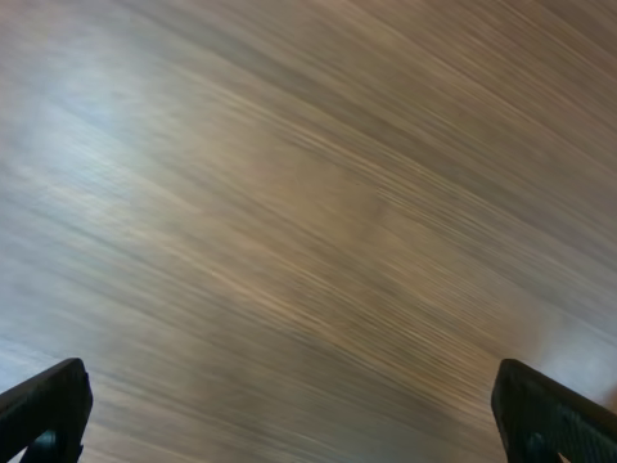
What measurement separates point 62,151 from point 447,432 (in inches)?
11.82

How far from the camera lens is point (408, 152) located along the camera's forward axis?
0.272 m

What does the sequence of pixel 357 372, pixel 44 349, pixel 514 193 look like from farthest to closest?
pixel 514 193 > pixel 357 372 > pixel 44 349

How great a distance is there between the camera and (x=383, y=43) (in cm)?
26.5

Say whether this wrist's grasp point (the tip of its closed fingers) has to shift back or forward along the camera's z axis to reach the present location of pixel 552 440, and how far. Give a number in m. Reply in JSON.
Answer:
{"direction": "back", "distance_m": 0.018}

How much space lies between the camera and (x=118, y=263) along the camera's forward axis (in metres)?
0.232

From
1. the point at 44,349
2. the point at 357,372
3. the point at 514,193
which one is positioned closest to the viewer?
the point at 44,349

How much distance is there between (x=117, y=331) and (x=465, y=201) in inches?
9.17

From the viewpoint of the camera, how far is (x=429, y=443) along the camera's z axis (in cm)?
28.3

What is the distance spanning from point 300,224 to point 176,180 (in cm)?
7.7

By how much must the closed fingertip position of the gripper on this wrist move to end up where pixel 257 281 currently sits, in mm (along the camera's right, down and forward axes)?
(-27, -4, 156)

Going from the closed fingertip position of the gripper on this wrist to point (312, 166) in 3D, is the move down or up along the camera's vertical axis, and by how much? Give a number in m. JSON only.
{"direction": "up", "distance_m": 0.074}

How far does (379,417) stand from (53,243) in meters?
0.225

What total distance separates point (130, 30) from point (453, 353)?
283 millimetres

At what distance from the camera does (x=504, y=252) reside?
292 mm

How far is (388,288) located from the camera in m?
0.272

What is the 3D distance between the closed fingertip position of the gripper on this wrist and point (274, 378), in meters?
0.171

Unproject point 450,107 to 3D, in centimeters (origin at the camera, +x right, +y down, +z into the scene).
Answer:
(9.3, -8.2, 27.8)

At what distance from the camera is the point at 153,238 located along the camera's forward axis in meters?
0.236

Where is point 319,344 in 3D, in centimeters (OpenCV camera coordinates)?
(0.7, 7.1, 26.2)

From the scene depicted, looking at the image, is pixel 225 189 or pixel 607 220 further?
pixel 607 220

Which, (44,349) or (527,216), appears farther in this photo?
(527,216)

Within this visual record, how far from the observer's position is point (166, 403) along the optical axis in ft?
0.791

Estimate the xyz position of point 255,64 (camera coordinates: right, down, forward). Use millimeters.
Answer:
(-32, -99, 246)

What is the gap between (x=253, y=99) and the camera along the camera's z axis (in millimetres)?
247

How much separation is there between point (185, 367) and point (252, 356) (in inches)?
1.56

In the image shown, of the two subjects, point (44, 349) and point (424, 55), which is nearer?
point (44, 349)
